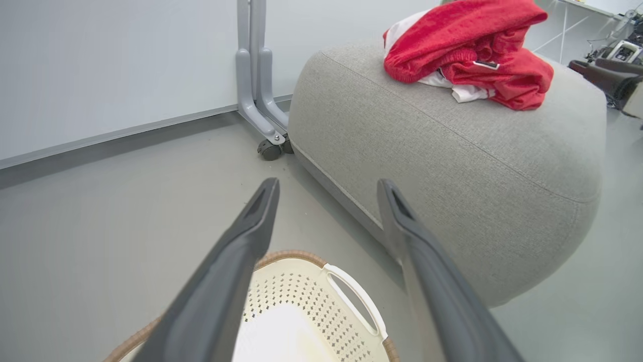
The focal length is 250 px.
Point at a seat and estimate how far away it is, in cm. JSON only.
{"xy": [452, 151], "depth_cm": 33.9}
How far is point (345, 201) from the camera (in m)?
0.526
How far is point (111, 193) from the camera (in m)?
0.521
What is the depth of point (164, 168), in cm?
59.9
